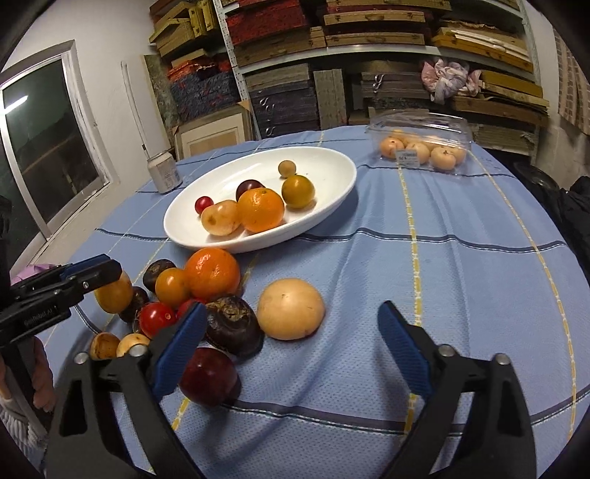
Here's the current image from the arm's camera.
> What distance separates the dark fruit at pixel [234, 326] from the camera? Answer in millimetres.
141mm
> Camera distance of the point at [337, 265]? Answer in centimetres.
20cm
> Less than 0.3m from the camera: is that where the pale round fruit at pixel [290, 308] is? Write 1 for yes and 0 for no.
1
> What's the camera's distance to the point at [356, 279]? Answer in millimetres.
174mm
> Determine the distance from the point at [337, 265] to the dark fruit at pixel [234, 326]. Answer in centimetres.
10cm
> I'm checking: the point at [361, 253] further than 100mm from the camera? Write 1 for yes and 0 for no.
1
